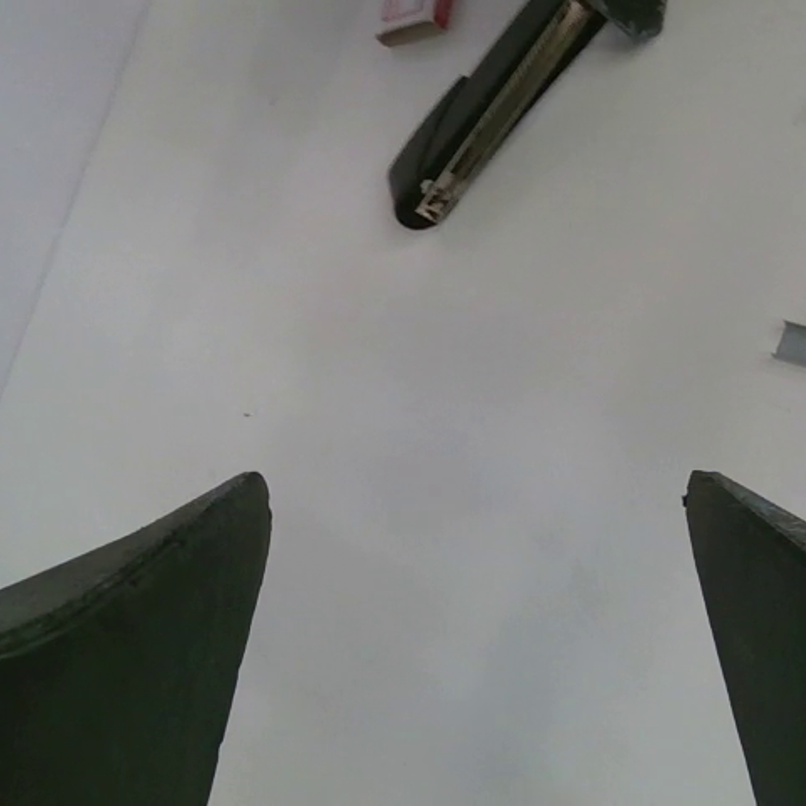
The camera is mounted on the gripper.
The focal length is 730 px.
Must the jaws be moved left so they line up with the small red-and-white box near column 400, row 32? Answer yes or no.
yes
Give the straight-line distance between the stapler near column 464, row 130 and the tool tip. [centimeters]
21.4
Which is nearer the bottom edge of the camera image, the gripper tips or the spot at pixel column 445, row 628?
the spot at pixel column 445, row 628
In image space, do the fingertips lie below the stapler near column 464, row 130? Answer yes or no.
yes
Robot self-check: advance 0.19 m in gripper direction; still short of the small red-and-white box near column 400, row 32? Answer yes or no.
yes
